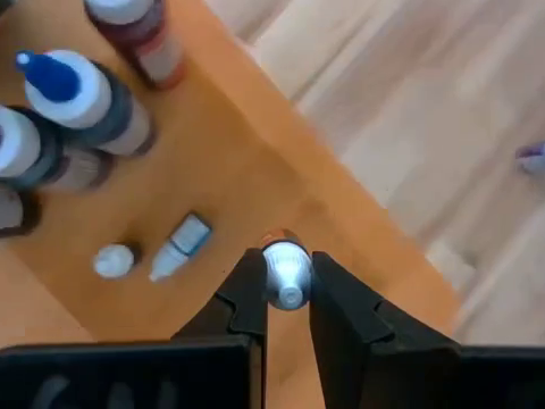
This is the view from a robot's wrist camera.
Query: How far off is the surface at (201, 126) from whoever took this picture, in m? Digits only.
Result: 0.236
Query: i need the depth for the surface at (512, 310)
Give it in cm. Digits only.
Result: 26.2
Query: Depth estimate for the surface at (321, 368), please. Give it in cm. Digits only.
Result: 9.0
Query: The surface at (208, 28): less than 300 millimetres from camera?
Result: yes
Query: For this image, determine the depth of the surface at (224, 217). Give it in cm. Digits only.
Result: 23.8
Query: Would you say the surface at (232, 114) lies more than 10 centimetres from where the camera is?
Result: yes
